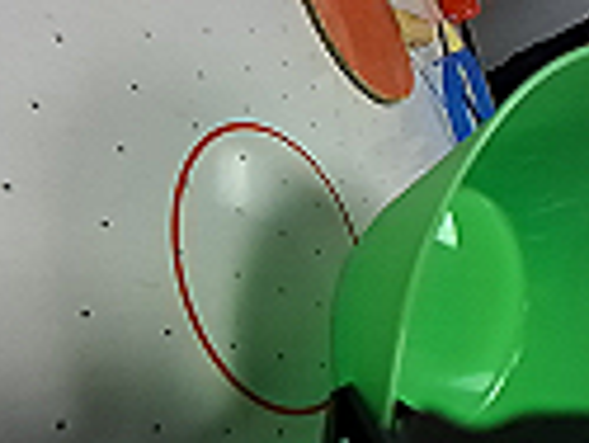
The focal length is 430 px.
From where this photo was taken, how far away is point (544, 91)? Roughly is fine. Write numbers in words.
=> thirteen centimetres
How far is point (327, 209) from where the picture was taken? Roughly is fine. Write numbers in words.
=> twenty-one centimetres
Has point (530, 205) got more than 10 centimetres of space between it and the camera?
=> yes
